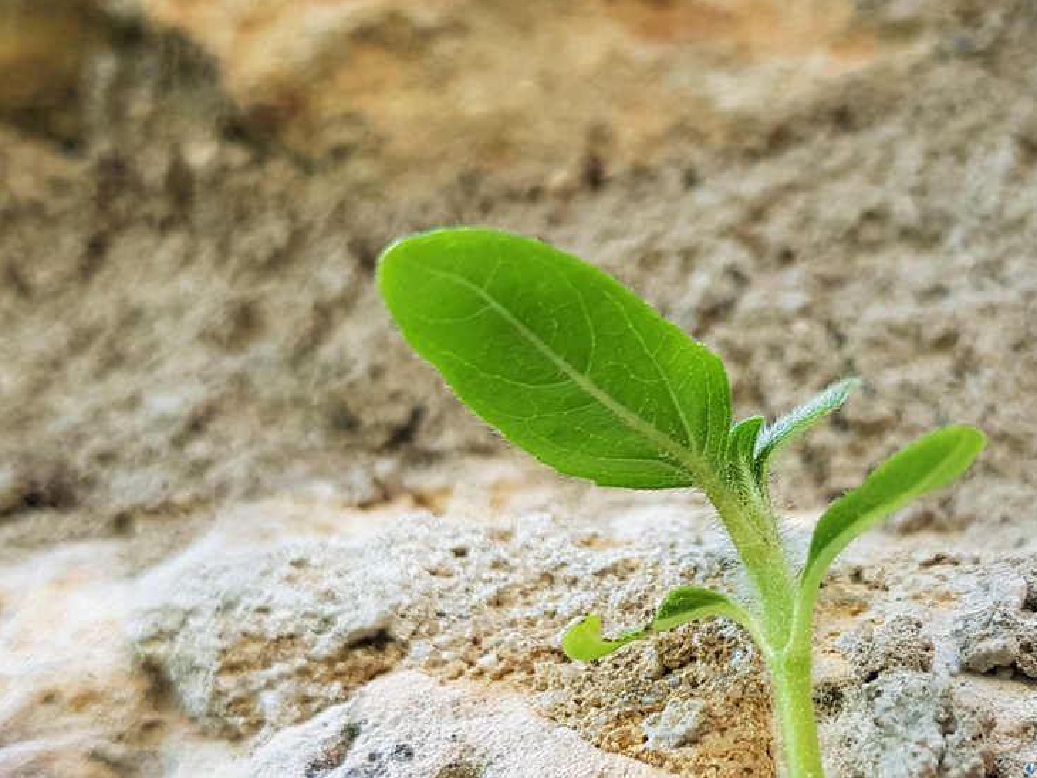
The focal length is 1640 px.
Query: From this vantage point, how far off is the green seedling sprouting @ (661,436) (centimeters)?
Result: It's 11.1 cm away.
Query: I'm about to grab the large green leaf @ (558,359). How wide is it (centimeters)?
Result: 1.2 cm
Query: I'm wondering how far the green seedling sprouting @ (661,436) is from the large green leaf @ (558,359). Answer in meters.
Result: About 0.009 m apart.
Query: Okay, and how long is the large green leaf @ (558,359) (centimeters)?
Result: About 2.6 cm, I think.
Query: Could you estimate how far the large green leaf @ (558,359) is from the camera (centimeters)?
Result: Around 10.6 cm.
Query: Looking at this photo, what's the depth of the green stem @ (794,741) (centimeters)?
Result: 11.1 cm, roughly.
